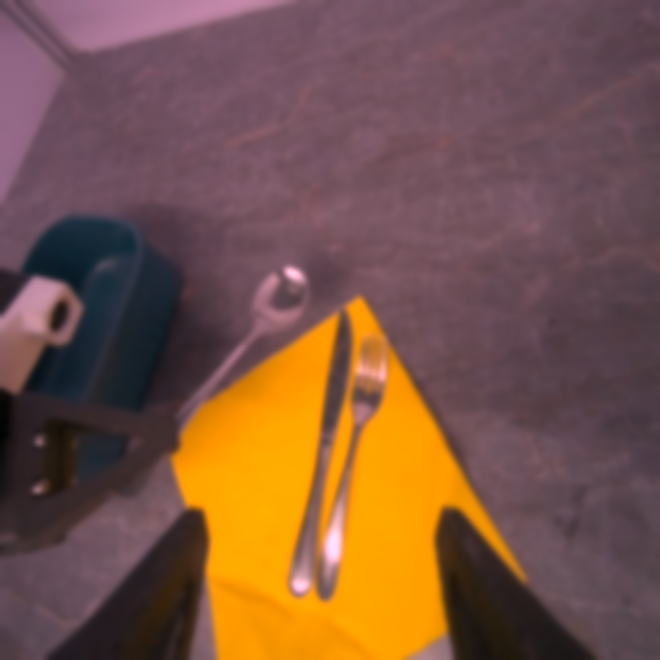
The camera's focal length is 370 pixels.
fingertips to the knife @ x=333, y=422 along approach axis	15.0 cm.
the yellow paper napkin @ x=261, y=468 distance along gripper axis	14.3 cm.
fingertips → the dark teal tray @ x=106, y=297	39.8 cm.
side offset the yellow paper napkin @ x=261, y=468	Left: 4.2 cm.
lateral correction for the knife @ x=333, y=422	Right.
